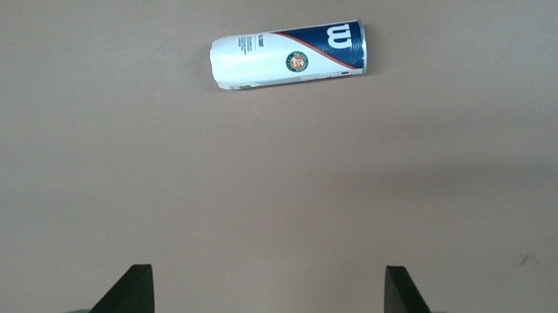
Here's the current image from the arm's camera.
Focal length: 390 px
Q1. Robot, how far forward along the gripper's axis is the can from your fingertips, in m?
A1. About 0.37 metres

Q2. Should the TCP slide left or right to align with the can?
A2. Right

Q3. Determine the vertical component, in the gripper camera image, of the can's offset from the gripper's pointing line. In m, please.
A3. Up 0.15 metres

